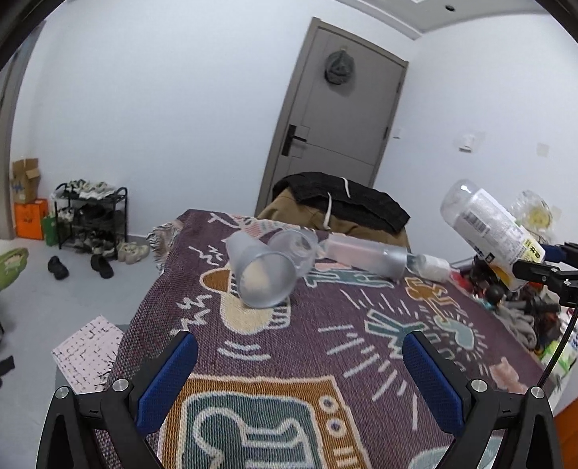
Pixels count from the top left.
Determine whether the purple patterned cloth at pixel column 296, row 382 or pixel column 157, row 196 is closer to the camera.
the purple patterned cloth at pixel column 296, row 382

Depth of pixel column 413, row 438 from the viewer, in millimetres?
165 mm

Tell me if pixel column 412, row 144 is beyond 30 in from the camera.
yes

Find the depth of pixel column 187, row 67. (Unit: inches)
52.5 in

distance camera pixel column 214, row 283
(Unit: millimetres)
358 mm

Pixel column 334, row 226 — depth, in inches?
33.5 in

